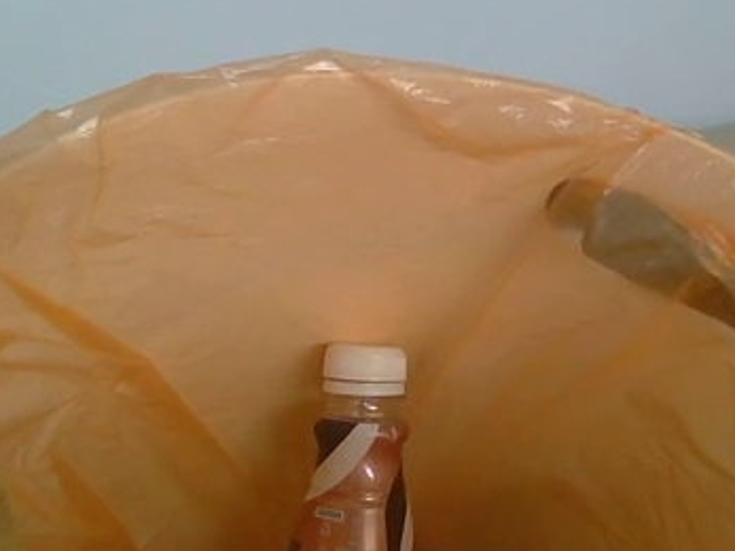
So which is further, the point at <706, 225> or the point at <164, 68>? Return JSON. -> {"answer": "point at <164, 68>"}
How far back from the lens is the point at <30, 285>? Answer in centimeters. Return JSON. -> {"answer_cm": 24.0}
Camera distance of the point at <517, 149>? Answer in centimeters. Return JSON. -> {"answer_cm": 27.3}
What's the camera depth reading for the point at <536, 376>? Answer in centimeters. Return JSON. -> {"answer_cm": 31.8}
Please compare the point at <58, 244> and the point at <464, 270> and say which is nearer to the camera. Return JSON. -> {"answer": "point at <58, 244>"}
